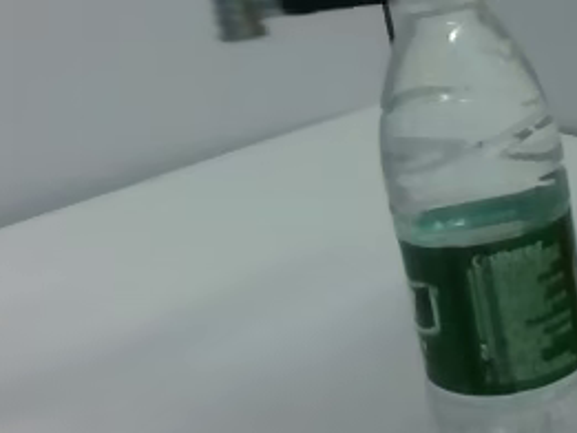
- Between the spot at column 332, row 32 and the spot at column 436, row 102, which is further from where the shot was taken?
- the spot at column 332, row 32
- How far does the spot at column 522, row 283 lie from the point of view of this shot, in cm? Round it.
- 42 centimeters
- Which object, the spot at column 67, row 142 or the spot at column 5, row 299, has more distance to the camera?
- the spot at column 67, row 142
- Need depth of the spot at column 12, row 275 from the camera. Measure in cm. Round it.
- 75 centimeters
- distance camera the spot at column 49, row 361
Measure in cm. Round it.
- 62 centimeters
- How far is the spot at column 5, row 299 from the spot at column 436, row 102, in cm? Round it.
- 37 centimeters
